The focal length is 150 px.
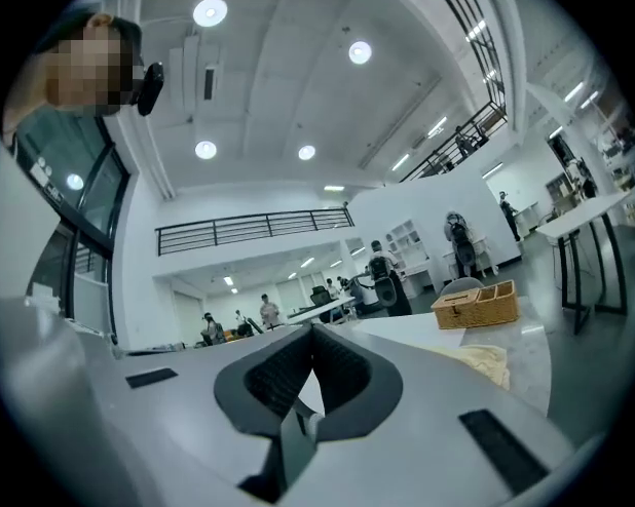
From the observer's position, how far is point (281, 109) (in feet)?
11.626

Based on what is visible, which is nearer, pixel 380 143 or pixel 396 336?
pixel 396 336

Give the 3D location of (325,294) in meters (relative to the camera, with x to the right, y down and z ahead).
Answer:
(0.182, 0.956, 3.583)

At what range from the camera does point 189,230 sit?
337.1cm

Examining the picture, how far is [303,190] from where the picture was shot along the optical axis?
5563 millimetres

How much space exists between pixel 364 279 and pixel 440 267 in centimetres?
198.0

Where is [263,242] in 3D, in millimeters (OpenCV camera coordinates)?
(-1457, -290, 4048)

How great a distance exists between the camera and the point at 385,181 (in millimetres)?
8005

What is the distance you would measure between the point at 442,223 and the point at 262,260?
480.1cm

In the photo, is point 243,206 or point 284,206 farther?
point 284,206

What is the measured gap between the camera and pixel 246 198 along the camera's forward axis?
4.523 m

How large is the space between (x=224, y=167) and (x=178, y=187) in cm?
163.2

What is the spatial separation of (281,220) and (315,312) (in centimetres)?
326.2

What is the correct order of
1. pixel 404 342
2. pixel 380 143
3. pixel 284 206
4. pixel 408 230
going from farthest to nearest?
pixel 380 143 → pixel 284 206 → pixel 408 230 → pixel 404 342

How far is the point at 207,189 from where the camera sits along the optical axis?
4.046 meters

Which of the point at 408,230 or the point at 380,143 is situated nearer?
the point at 408,230

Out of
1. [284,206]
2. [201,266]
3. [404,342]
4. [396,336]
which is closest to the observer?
[404,342]

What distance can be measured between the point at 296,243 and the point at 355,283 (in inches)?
79.09

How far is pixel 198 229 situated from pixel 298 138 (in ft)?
14.667

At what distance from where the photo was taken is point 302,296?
8291 millimetres

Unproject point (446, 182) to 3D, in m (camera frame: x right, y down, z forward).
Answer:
(2.995, -1.640, 2.794)

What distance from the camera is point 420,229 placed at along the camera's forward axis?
3.538 meters

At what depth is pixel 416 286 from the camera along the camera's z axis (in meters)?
3.685
